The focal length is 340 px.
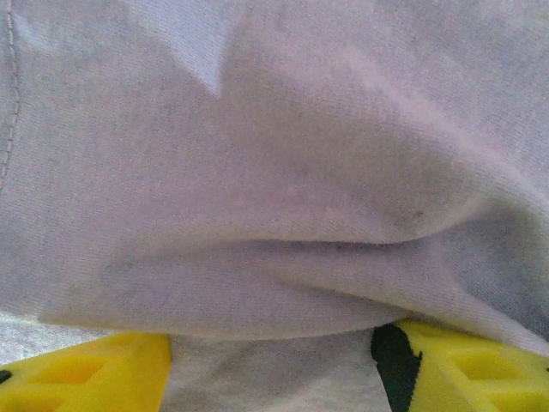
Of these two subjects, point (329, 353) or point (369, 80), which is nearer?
point (369, 80)

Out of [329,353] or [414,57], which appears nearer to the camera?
[414,57]

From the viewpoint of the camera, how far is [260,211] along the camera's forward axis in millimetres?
80

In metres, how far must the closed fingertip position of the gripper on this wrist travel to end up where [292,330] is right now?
0.013

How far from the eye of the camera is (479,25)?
66 mm

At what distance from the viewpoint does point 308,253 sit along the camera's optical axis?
0.272ft

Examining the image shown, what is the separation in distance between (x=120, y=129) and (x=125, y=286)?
3.9cm

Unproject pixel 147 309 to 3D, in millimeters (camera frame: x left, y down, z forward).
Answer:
(30, 25, 83)

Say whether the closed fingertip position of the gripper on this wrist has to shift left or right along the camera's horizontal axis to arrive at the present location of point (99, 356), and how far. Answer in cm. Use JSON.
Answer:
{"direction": "left", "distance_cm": 3.7}

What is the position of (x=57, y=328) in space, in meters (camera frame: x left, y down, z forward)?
(0.060, 0.034, 0.094)

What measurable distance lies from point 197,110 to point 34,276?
6.2 cm

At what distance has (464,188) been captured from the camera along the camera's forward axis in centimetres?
7.6

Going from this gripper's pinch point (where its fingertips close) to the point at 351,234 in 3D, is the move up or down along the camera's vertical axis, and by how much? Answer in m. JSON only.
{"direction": "up", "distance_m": 0.028}

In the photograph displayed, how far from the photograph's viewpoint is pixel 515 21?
66 mm

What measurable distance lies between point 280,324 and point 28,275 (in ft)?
0.221

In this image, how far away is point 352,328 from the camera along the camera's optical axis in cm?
8.3

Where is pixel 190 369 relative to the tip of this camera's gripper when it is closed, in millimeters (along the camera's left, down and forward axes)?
(24, 12, 2)

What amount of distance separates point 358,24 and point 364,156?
0.027 metres

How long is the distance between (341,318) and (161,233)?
4.9 cm

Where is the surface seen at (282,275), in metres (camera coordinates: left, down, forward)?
(-0.003, 0.017, 0.083)

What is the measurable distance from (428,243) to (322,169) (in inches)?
1.25

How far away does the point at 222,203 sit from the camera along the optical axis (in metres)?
0.080

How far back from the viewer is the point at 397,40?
68 mm

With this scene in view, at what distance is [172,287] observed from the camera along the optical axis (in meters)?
0.084
